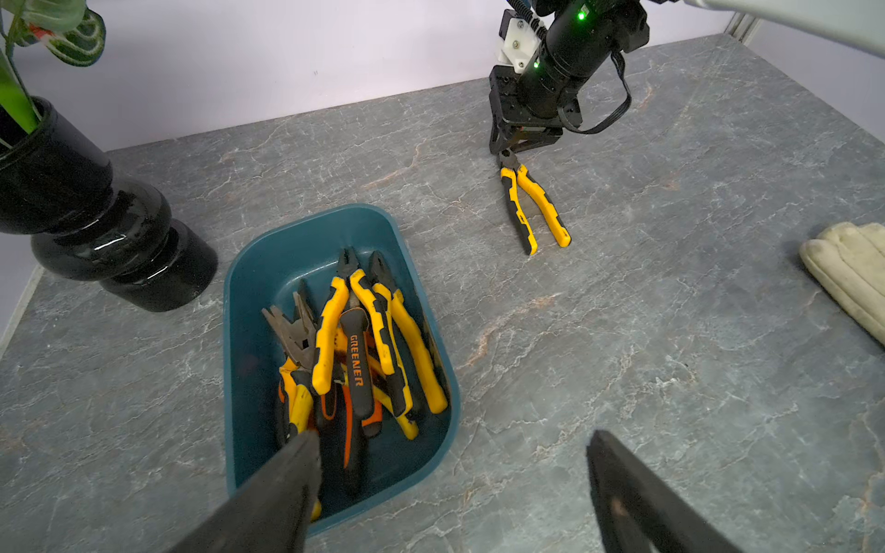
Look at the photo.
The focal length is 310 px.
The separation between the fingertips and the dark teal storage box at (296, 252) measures 29 cm.
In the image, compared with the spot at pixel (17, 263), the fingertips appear lower.
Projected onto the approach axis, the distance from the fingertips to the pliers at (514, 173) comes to 35 cm.
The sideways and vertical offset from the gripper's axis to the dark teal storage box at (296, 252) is 16 cm left and 4 cm down.
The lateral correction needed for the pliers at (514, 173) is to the right.
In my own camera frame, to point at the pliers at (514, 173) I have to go up.
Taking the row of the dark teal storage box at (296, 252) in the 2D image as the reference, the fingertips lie below it.
